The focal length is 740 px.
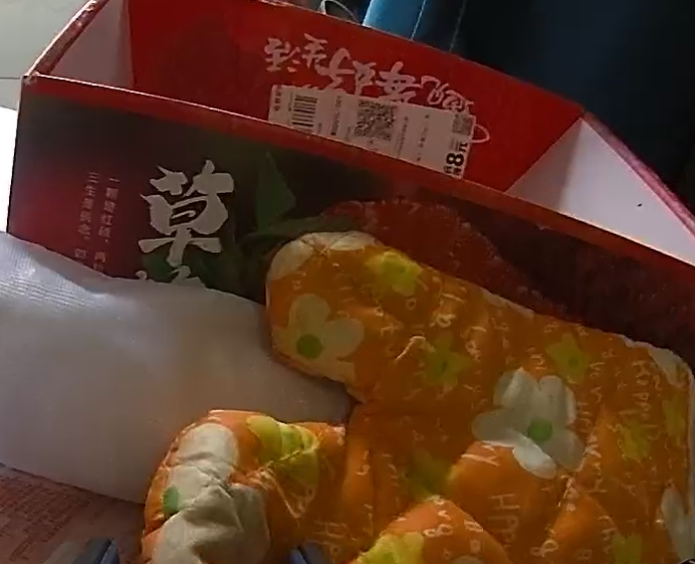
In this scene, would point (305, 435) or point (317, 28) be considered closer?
point (305, 435)

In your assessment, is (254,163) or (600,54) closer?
(254,163)

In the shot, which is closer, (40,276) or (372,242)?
(40,276)

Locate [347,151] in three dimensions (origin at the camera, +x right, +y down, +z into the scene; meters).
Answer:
(0.001, -0.042, 0.238)

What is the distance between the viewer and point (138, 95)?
221mm

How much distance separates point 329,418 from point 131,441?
0.06m

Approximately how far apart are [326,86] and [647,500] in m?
0.31

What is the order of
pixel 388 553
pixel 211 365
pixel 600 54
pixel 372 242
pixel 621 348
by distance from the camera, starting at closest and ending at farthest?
pixel 388 553, pixel 211 365, pixel 372 242, pixel 621 348, pixel 600 54

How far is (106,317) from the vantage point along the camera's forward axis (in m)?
0.19

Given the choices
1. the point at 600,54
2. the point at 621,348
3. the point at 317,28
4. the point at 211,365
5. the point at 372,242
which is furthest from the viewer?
the point at 600,54

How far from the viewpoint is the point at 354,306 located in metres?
0.22

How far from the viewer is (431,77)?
1.496 feet

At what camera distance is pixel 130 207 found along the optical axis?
239mm

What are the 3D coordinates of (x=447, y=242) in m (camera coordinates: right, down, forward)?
(0.035, -0.014, 0.259)

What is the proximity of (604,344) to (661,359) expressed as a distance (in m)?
0.03

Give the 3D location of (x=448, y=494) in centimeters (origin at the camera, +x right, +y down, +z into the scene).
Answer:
(2.9, 5.8, 20.0)

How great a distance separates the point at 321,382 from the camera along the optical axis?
0.710 feet

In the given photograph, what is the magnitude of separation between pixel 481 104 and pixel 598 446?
294 millimetres

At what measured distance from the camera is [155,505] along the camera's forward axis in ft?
0.49

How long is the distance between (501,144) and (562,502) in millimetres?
318

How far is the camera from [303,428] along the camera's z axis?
0.595ft

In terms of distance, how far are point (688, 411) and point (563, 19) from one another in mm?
389

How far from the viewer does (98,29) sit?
12.66 inches
